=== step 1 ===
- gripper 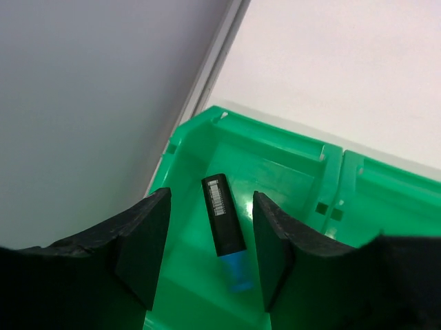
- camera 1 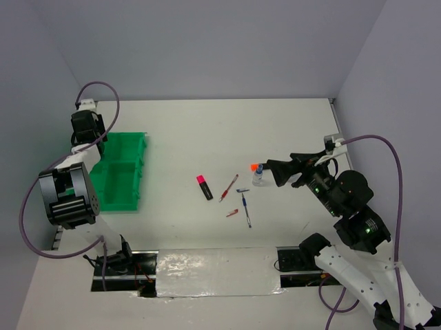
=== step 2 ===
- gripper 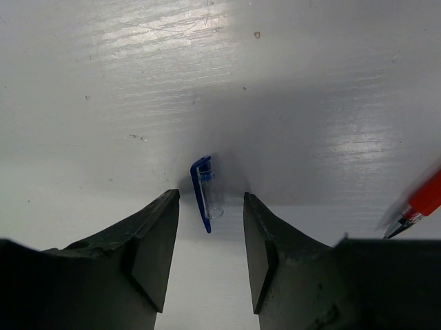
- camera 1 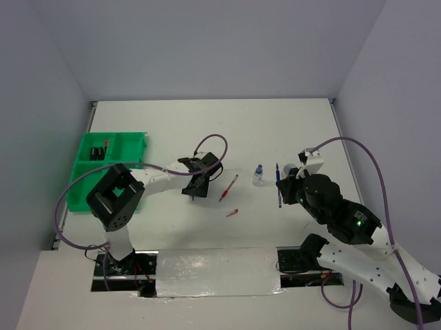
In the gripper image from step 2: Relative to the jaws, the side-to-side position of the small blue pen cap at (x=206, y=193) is 0.2 centimetres to the left.
